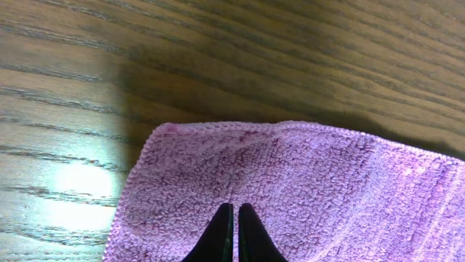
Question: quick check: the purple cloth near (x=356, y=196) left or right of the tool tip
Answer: Right

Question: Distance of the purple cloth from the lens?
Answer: About 13.1 cm

